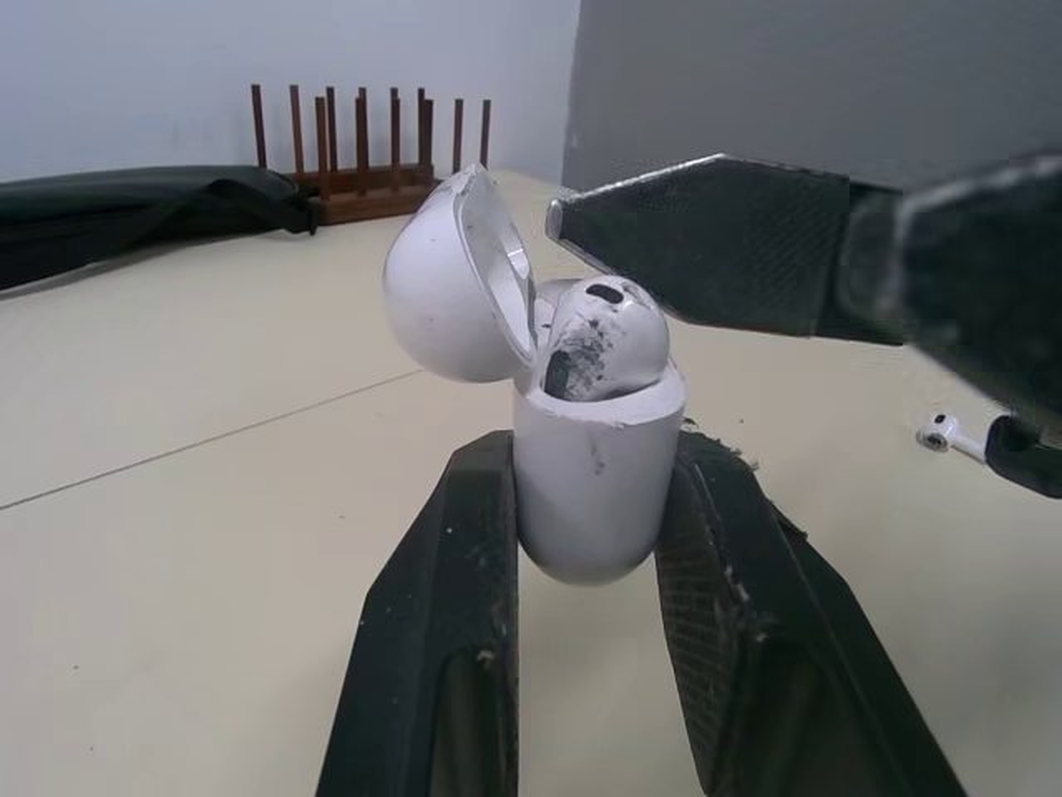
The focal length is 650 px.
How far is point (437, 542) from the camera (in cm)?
6.7
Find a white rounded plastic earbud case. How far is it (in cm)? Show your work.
Position in the image: (594, 455)
Edge pixels: (443, 183), (656, 537)
Size in pixels = √((656 - 443)² + (537 - 183)²) = 413 px
True size ≈ 4.9 cm
Distance from the camera = focal length × true size / size in pixels = 650 × 4.9 / 413 = 7.7 cm
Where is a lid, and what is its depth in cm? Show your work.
Position in the image: (458, 281)
Edge pixels: (421, 208), (501, 379)
Size in pixels = √((501 - 421)² + (379 - 208)²) = 189 px
True size ≈ 2.1 cm
Distance from the camera = focal length × true size / size in pixels = 650 × 2.1 / 189 = 7.2 cm
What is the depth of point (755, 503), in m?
0.071
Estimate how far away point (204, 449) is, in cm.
25.2
